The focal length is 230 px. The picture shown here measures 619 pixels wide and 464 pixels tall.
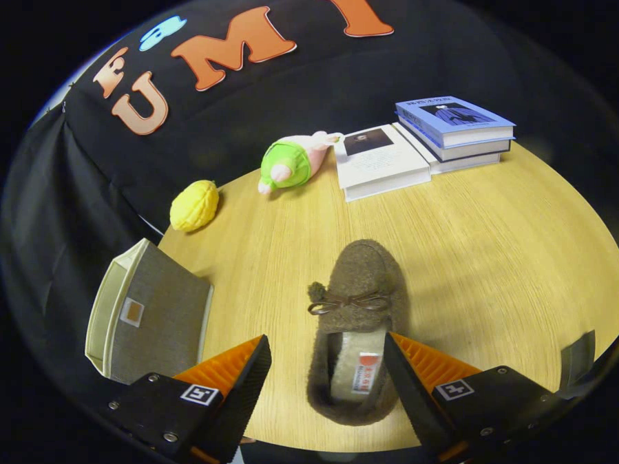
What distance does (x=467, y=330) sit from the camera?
0.559ft

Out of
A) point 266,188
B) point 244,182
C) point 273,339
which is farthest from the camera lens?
point 244,182

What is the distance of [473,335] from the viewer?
0.163 metres

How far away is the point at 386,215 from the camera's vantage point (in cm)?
33.6

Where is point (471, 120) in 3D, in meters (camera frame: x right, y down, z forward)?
(0.280, -0.238, 0.274)

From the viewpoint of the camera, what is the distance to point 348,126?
2.122 ft

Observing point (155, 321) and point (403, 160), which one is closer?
point (155, 321)

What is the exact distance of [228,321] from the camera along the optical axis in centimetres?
33.1

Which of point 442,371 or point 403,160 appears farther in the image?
point 403,160

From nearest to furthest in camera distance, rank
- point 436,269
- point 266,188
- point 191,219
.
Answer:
point 436,269 < point 266,188 < point 191,219

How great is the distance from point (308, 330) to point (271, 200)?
1.167ft

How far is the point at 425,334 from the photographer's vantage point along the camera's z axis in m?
0.192

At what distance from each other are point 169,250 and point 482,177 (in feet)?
2.777

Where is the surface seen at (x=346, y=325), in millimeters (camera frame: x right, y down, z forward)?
(27, 81, 155)

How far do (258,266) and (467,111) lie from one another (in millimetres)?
539

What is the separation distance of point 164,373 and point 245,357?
25.0cm

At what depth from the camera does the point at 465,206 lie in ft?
0.906

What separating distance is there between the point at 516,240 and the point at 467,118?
0.862 ft

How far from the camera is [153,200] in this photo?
93.7cm

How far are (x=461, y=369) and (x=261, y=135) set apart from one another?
2.648 feet

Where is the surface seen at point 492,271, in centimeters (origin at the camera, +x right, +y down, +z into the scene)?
(21.5, 5.0, 19.8)

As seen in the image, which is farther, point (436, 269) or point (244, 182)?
point (244, 182)

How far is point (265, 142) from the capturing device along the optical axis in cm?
71.7
